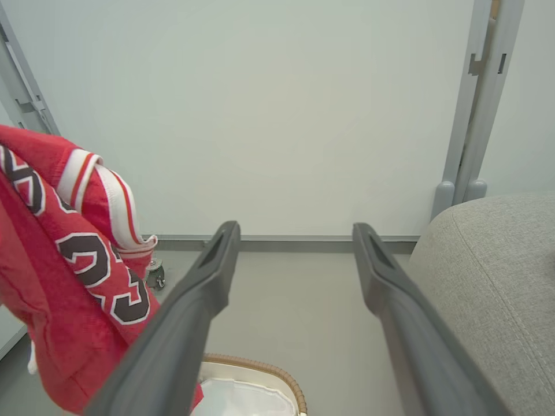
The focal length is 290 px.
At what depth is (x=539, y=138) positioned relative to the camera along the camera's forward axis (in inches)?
23.57

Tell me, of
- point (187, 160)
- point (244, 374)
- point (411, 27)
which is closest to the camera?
point (244, 374)

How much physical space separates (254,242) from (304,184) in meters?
0.339

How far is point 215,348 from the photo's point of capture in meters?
0.650

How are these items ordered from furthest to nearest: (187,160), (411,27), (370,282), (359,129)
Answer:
(187,160) → (359,129) → (411,27) → (370,282)

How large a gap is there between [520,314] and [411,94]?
0.504 meters

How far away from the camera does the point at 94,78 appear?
28.15 inches

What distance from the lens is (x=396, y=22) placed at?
0.553m

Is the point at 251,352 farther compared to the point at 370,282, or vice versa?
the point at 251,352

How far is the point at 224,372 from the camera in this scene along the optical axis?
44.9 centimetres

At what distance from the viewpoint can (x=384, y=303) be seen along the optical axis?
0.078 m

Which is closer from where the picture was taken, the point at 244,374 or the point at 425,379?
the point at 425,379

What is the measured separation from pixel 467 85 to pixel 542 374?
1.880 feet

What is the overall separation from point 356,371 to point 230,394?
26.8cm

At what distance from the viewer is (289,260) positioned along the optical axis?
88.9cm

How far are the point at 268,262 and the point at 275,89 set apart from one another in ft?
1.634

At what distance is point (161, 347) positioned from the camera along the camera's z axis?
6.2 cm

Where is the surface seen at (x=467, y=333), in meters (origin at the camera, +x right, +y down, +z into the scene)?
(0.196, 0.129, 0.274)

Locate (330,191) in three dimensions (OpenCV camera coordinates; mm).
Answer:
(141, -44, 753)

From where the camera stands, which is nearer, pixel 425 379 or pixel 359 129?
pixel 425 379

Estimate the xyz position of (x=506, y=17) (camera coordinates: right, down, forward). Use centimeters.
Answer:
(42.2, -35.3, 51.4)

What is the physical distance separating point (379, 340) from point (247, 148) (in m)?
0.551

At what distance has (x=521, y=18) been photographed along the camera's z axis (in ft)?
1.670
